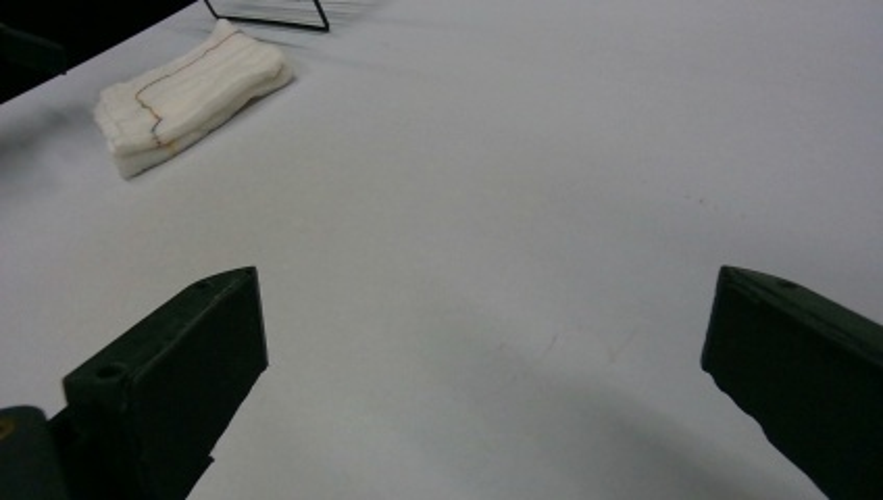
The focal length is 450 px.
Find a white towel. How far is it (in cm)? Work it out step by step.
Location: (161, 109)
Edge pixels: (108, 141), (270, 45)
Apparent span = sqrt((270 - 108)^2 + (141 - 45)^2) = 188 px
True span ≈ 13.0 cm
Depth = focal length * true span / apparent span = 450 * 13.0 / 188 = 31.1 cm
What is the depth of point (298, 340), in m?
0.174
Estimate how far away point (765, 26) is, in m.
0.232
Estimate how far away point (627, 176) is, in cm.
18.8
